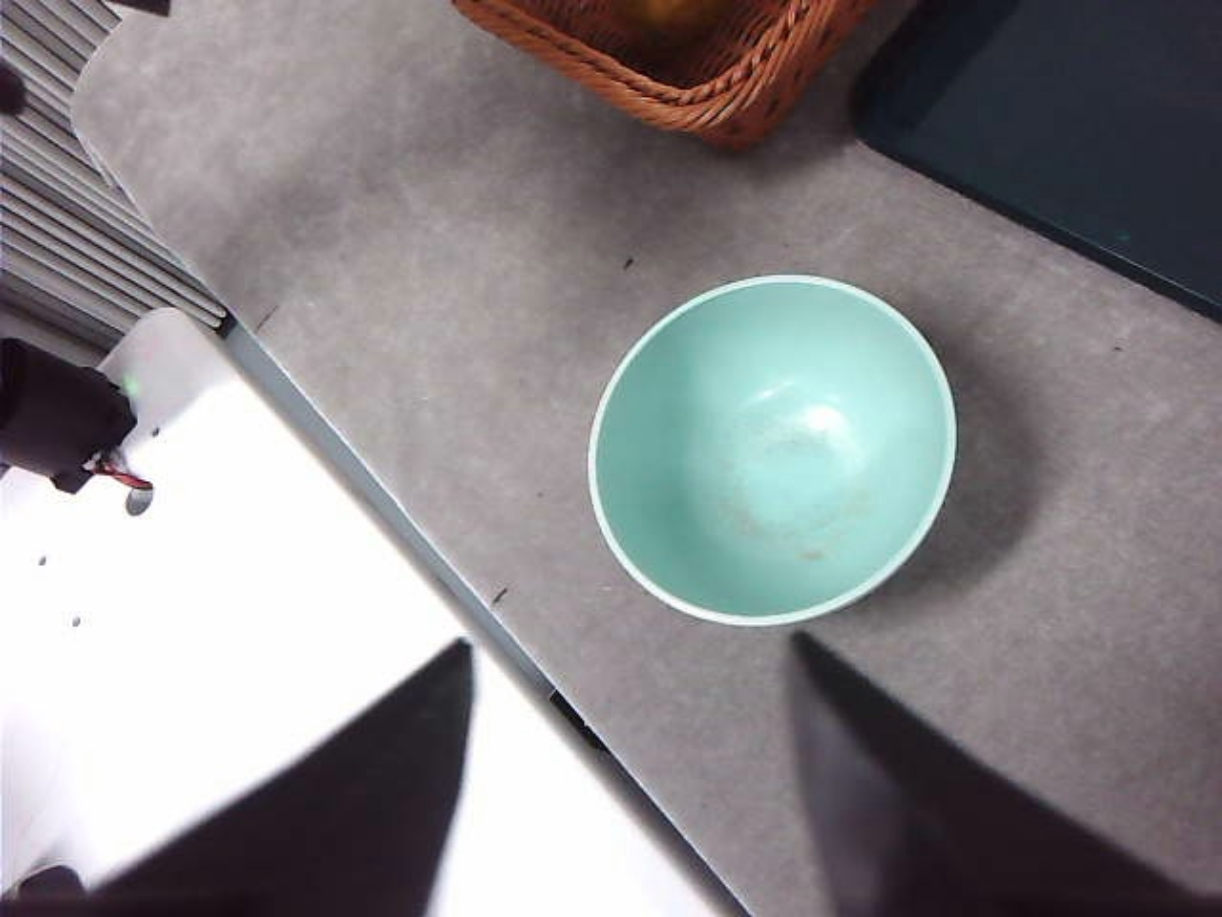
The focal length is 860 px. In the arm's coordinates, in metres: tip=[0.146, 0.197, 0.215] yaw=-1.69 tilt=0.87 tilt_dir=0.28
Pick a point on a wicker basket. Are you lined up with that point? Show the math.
Wicker basket: pixel (728, 86)
Spot straight below the gripper: (869, 761)
Offset right in the picture ≈ -0.015 m
Offset up in the picture ≈ 0.231 m
Picture right, in the arm's axes = (cos(yaw), sin(yaw)) = (cos(-1.69), sin(-1.69)) = (-0.119, -0.993)
Picture up, in the arm's axes = (-sin(yaw), cos(yaw)) = (0.993, -0.119)
Move = offset right × picture right + offset up × picture up = -0.015 × (-0.119, -0.993) + 0.231 × (0.993, -0.119) = (0.231, -0.013) m
Goal = tip + move = (0.146, 0.197) + (0.231, -0.013) = (0.377, 0.184) m
Distance to move = √(0.231² + (-0.013)²) = 0.231 m
Lined up (within 0.02 m)? 0.231 ≥ 0.02, so no
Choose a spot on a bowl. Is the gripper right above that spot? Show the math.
Bowl: pixel (774, 430)
Spot straight below the gripper: (869, 761)
Offset right in the picture ≈ -0.021 m
Offset up in the picture ≈ 0.120 m
Picture right, in the arm's axes = (cos(yaw), sin(yaw)) = (cos(-1.69), sin(-1.69)) = (-0.119, -0.993)
Picture up, in the arm's axes = (-sin(yaw), cos(yaw)) = (0.993, -0.119)
Move = offset right × picture right + offset up × picture up = -0.021 × (-0.119, -0.993) + 0.120 × (0.993, -0.119) = (0.122, 0.007) m
Goal = tip + move = (0.146, 0.197) + (0.122, 0.007) = (0.268, 0.204) m
Distance to move = √(0.122² + 0.007²) = 0.122 m
Lined up (within 0.02 m)? 0.122 ≥ 0.02, so no
